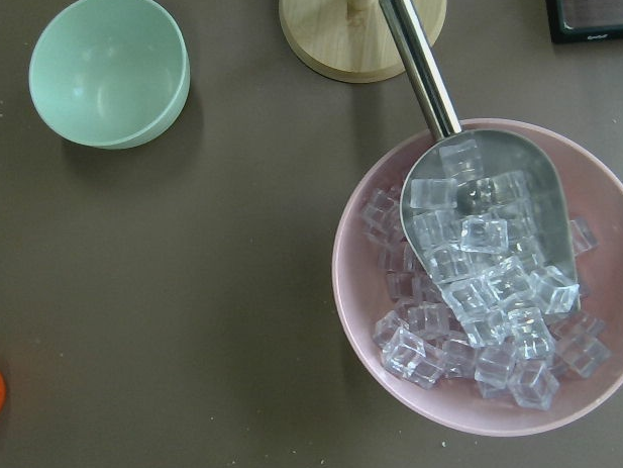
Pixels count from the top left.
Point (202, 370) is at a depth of 396mm.
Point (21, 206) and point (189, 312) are 190mm apart.
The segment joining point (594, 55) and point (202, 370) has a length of 432mm.
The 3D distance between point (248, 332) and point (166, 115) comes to 190mm.
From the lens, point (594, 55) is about 401mm away.
